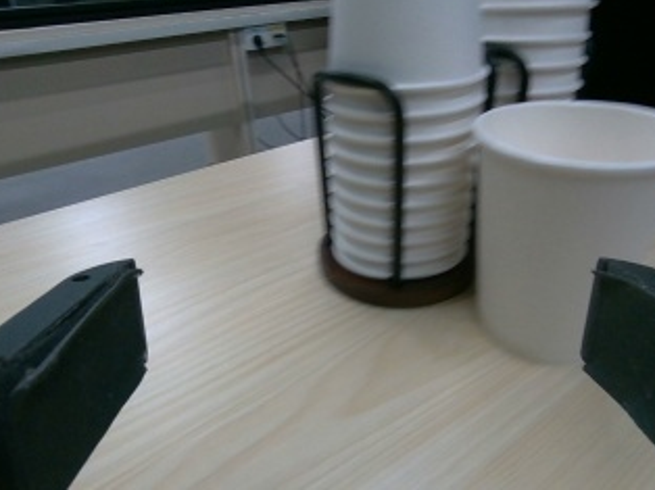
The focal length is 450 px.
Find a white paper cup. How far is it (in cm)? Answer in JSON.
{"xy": [612, 178], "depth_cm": 15.9}
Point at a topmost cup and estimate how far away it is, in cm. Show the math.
Position in the image: (405, 32)
Edges: (330, 37), (480, 37)
Span in pixels = 480 - 330 = 150 px
True span ≈ 7.4 cm
Distance from the camera = focal length * true span / span in pixels = 450 * 7.4 / 150 = 22.2 cm
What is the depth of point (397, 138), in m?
0.21
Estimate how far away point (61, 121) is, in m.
1.42
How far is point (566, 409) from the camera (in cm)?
19.5
